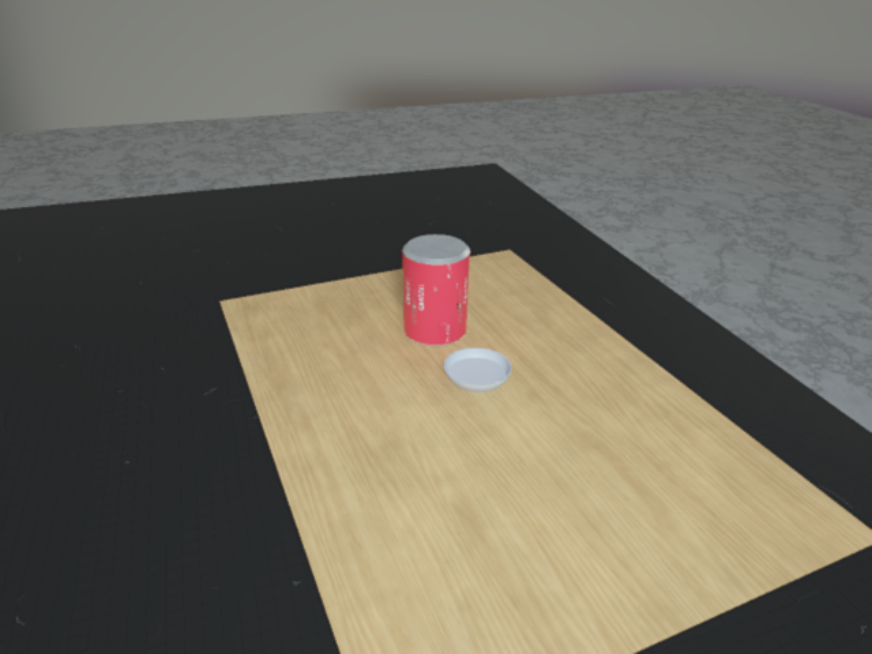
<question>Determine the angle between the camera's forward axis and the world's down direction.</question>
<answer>59°</answer>
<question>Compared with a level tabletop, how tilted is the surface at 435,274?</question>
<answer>90°</answer>
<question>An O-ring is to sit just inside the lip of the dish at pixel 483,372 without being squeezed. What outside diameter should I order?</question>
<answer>6.9 centimetres</answer>
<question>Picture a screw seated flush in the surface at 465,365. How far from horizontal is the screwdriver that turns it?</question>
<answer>88°</answer>
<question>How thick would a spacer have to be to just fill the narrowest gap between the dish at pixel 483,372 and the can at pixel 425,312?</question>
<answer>2.7 centimetres</answer>
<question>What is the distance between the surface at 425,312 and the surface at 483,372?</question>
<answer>9.2 centimetres</answer>
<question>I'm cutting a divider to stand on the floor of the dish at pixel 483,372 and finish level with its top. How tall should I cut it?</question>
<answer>1.0 centimetres</answer>
